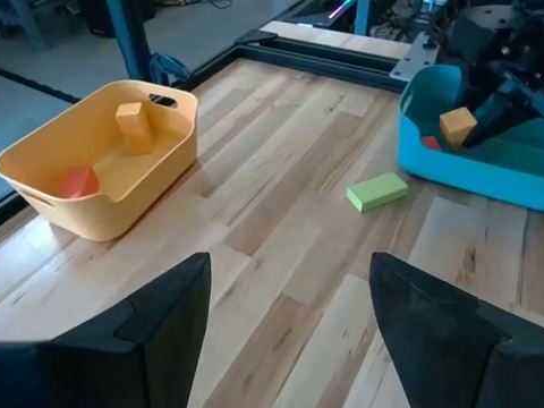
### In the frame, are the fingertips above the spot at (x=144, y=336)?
Yes.

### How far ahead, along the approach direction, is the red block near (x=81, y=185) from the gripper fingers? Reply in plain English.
296 millimeters.

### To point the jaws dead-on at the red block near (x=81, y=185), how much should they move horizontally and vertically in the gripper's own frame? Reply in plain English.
You'd move 213 millimeters to the left and 62 millimeters down.

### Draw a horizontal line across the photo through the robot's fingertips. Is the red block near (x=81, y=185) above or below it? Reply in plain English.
In the photo, the red block near (x=81, y=185) is above the robot's fingertips.

